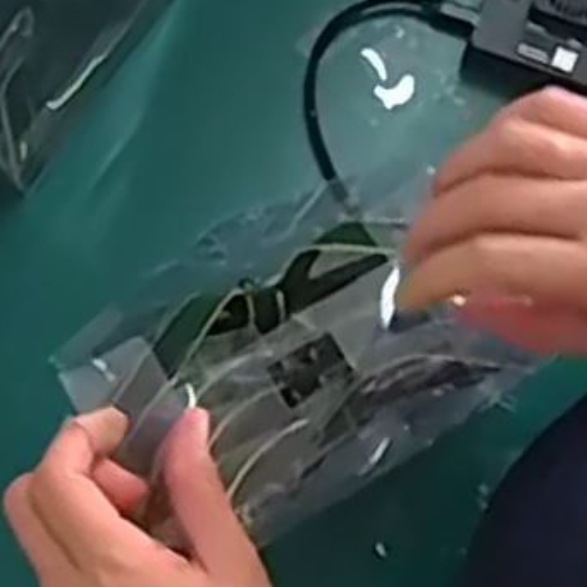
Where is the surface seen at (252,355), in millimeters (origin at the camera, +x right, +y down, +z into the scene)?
(-18, 27, 534)

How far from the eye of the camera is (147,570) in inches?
16.82

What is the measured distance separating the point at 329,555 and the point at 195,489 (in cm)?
19.4

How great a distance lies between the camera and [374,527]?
648mm

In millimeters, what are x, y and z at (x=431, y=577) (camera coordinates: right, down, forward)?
(72, 147, 649)

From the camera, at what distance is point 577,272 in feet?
1.346

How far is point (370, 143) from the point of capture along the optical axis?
67.5cm

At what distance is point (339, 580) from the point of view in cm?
63.9

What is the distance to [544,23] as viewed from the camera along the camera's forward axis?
0.653m

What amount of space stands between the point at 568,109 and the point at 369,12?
0.276 m

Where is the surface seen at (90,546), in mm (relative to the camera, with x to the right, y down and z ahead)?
(-70, 87, 430)

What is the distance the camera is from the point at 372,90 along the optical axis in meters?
0.684

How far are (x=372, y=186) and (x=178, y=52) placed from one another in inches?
5.67

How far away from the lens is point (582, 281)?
0.410 meters

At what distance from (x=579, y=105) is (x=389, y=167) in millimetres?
236

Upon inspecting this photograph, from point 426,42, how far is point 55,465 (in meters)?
0.359

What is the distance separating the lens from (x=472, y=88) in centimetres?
69.3

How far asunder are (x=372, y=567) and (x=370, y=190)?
0.198 m
